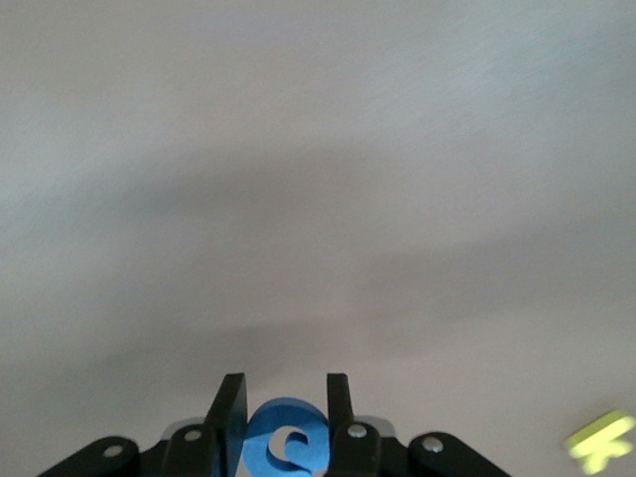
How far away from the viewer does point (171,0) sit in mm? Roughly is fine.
203 mm
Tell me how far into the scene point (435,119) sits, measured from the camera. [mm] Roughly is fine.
214 mm
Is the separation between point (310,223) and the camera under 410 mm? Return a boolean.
true
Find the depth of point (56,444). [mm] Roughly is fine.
260 mm
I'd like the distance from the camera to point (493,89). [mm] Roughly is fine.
210 mm
